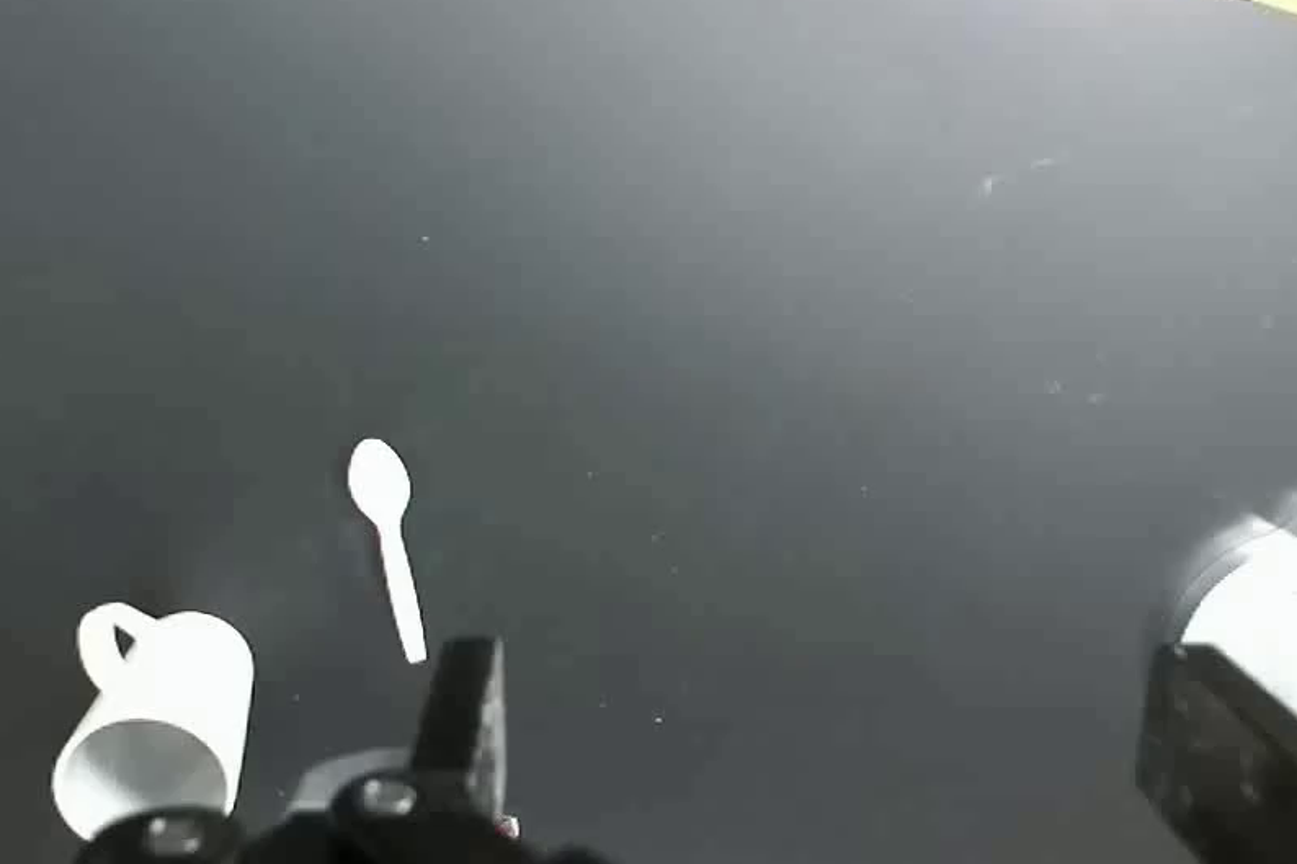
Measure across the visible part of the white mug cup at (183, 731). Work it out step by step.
Actual size: about 7.6 cm
Opposite edges: (83, 718), (244, 739)
Size in the image = sqrt((244 - 83)^2 + (739 - 718)^2) = 162 px
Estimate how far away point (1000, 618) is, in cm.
76.2
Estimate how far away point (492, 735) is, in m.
0.14
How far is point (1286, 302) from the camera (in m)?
0.70
